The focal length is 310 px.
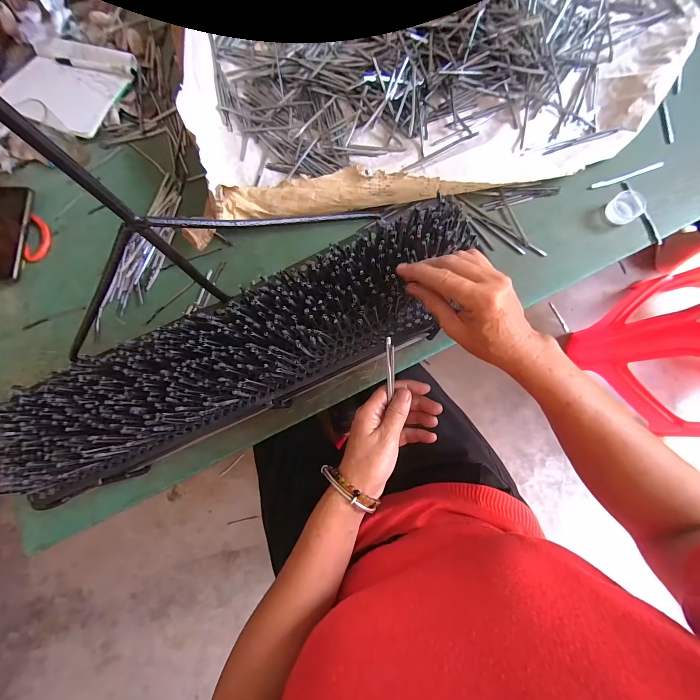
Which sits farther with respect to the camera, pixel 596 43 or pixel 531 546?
pixel 596 43

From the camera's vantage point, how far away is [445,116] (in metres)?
0.500

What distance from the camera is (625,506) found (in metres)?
0.287

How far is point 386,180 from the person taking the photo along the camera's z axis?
43.4 centimetres

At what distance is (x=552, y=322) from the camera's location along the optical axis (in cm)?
103.9

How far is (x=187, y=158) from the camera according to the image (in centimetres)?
53.1

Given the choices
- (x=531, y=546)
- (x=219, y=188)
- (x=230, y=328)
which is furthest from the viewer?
(x=219, y=188)

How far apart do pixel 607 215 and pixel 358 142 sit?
38.4 cm

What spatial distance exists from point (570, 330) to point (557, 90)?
0.741 m

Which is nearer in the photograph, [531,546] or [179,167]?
[531,546]

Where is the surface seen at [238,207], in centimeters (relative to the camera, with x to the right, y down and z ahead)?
(-16.5, -21.0, 46.1)

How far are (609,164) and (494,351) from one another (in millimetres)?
419

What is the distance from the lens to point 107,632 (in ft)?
3.315

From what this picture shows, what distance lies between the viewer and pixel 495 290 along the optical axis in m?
0.249

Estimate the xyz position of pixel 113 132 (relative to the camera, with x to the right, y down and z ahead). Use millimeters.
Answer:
(-414, -381, 548)

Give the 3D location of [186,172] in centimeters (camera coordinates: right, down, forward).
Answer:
(-27.5, -29.7, 52.4)

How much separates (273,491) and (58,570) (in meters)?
1.130

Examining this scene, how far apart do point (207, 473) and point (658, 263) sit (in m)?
1.624

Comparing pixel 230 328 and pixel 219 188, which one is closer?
pixel 230 328

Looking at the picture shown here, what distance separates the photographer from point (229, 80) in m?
0.540

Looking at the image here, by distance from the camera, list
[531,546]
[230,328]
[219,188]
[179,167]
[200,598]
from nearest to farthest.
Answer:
[531,546], [230,328], [219,188], [179,167], [200,598]

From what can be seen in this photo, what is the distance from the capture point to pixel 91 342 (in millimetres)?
485

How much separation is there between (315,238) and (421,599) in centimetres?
45.3
